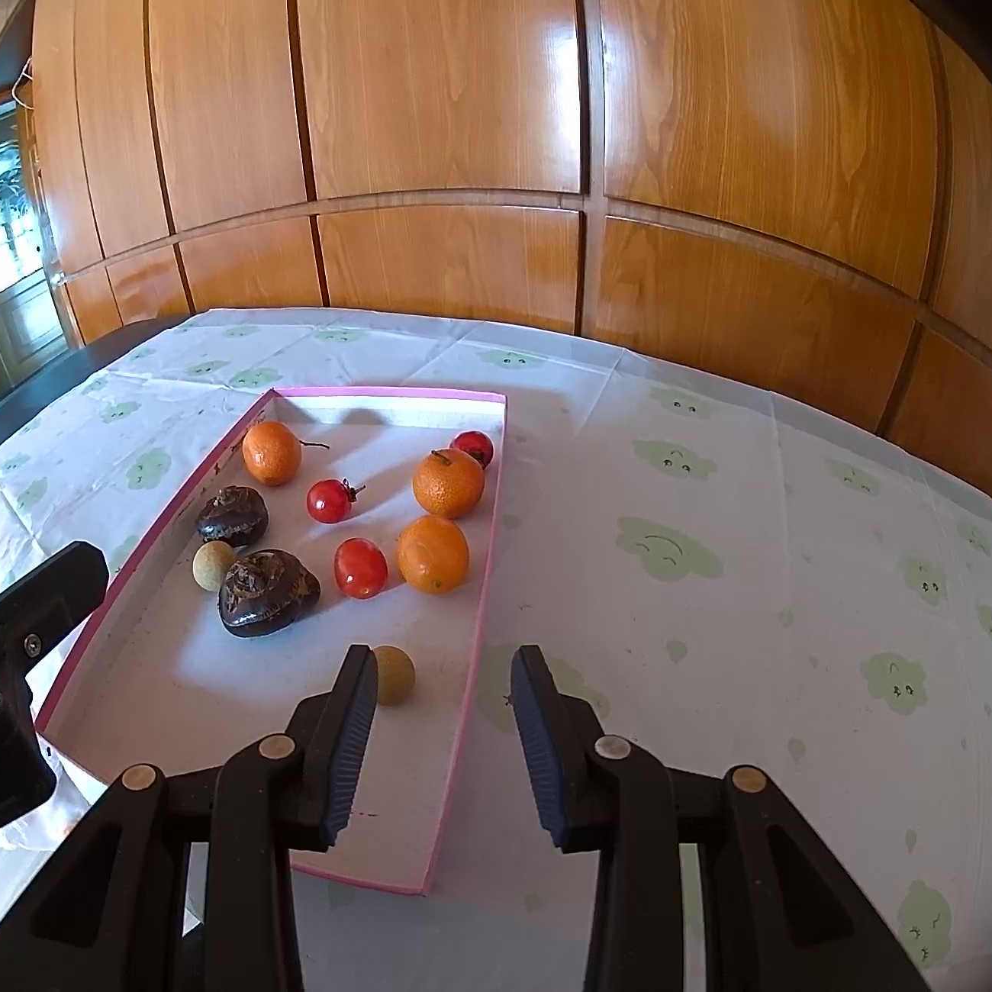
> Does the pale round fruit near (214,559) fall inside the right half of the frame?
no
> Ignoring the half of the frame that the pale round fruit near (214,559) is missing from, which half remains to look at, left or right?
left
